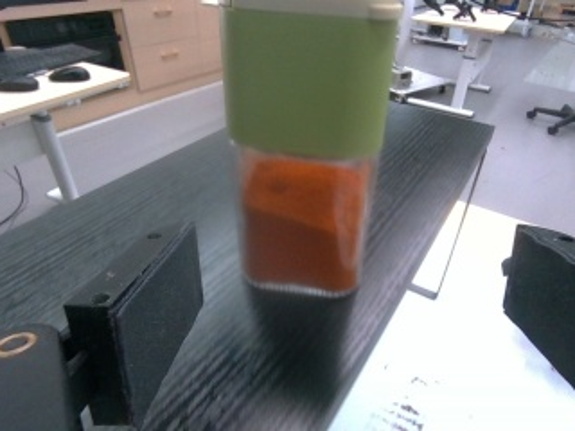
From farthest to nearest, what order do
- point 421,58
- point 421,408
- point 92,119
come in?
1. point 421,58
2. point 92,119
3. point 421,408

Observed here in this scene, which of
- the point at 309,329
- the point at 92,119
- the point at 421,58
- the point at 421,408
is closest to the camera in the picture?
the point at 309,329

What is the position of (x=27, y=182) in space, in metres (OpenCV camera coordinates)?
(-1.245, -0.160, 1.949)

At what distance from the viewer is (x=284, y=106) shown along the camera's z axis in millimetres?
132

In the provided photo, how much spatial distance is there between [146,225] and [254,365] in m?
0.112

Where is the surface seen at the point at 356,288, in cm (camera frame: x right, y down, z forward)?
(3.4, 3.5, 18.7)

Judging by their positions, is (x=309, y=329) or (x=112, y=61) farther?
(x=112, y=61)

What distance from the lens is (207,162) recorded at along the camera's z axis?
0.948 feet

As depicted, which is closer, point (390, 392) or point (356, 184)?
point (356, 184)

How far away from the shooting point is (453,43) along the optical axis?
4.019 m

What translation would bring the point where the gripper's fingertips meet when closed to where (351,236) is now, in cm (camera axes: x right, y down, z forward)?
(1.0, 0.1, 5.2)

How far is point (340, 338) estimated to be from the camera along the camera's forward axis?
0.540 ft

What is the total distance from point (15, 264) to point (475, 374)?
0.401 metres

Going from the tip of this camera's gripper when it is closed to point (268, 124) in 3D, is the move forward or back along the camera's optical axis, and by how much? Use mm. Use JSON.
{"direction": "forward", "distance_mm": 24}

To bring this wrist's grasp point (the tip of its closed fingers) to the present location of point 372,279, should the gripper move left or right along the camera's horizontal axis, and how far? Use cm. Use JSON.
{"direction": "right", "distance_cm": 2.6}

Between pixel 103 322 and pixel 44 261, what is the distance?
0.167 meters

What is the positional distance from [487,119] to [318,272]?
2.881 metres

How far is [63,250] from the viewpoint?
0.209 metres

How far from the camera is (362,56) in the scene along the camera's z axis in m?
0.119

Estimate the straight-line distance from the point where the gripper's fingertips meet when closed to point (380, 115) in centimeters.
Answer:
5.1

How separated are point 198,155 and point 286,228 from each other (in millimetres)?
159

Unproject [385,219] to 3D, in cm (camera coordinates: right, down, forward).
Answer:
(6.0, 0.3, 23.4)

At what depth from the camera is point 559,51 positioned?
14.282 ft

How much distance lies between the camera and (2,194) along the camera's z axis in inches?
73.30

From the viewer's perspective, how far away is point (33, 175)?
2010 mm

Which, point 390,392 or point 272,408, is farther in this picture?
point 390,392

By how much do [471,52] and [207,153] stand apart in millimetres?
2746
